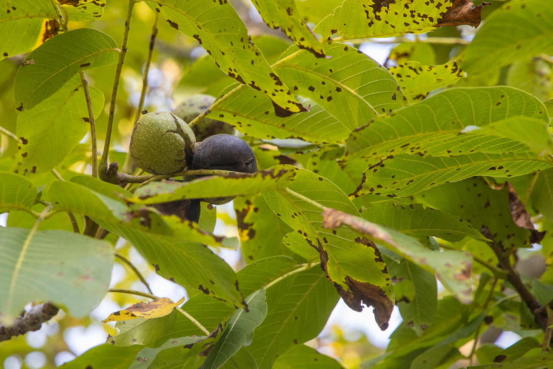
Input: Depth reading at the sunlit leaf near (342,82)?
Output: 16.5 inches
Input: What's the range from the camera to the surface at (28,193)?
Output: 13.9 inches
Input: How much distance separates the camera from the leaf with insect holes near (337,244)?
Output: 14.6 inches
